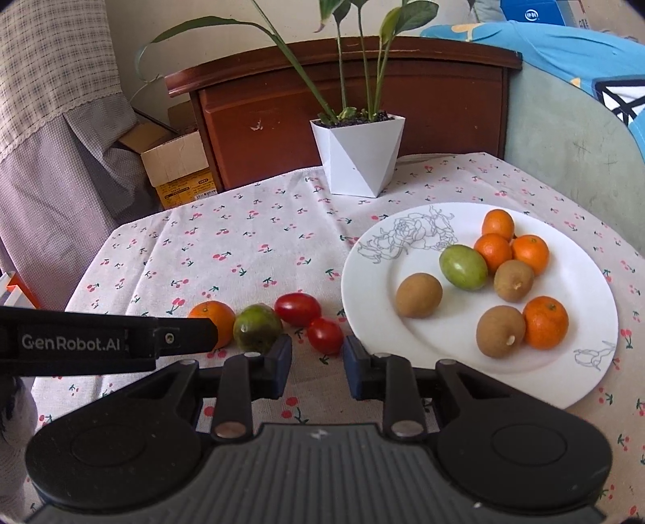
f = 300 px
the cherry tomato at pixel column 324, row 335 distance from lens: 6.3 inches
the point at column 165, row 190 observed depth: 19.3 inches
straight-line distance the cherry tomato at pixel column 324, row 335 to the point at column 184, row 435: 4.5 inches
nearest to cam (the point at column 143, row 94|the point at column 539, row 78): The point at column 539, row 78
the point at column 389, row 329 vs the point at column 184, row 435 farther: The point at column 389, row 329
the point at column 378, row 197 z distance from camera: 12.5 inches
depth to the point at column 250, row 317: 6.5 inches
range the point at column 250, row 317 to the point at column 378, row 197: 8.4 inches
